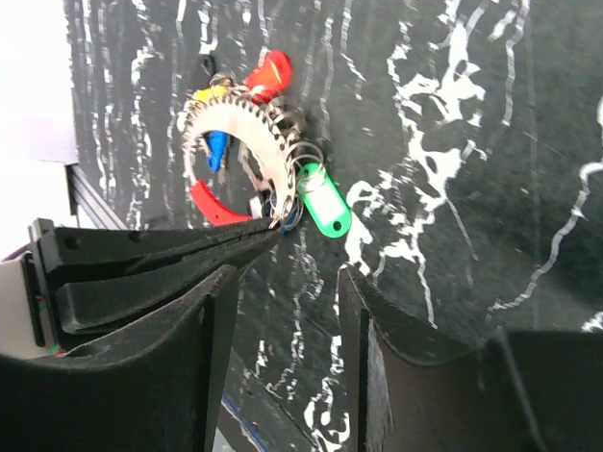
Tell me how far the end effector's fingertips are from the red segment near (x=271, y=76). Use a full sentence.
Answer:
The straight-line distance between the gripper tips and the red segment near (x=271, y=76) is 16.0 cm.
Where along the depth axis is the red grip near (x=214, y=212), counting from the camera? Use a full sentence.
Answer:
Seen from the camera, the red grip near (x=214, y=212) lies at a depth of 32.0 cm.
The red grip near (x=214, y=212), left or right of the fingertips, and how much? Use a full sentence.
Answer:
The lateral move that lines the hand up with the red grip near (x=214, y=212) is 6.1 cm left.
